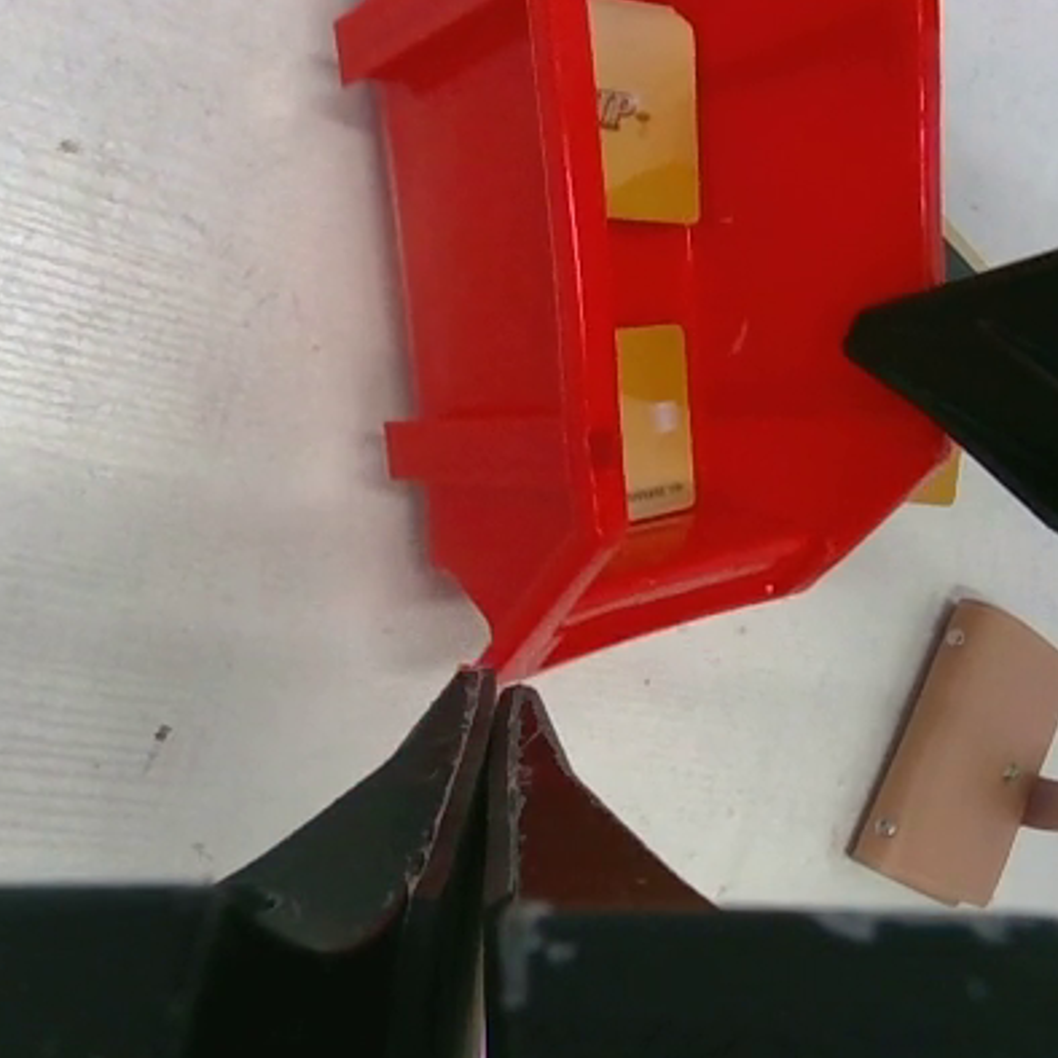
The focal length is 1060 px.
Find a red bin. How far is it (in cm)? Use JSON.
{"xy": [814, 20], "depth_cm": 25.7}
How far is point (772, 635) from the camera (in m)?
0.350
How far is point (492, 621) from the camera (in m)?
0.241
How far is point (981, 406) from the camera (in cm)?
23.9
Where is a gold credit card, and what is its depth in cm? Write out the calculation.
Pixel: (640, 41)
Endpoints: (641, 4), (650, 221)
Size in the image = sqrt((650 - 641)**2 + (221 - 4)**2) = 217 px
True size ~ 5.6 cm
Depth = focal length * true size / size in the image = 1060 * 5.6 / 217 = 27.4 cm
